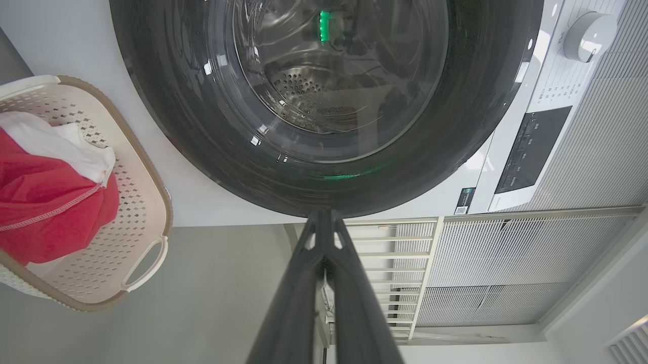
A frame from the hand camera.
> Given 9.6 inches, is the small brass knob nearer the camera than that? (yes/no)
This image doesn't seem to have a small brass knob in it.
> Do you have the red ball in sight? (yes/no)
no
> Where in the image do you see a cream basket, and how far from the camera (in inches)?
147,201, 17.0 inches
> Estimate the true distance between the point at 478,54 and the point at 492,97.
2.2 inches
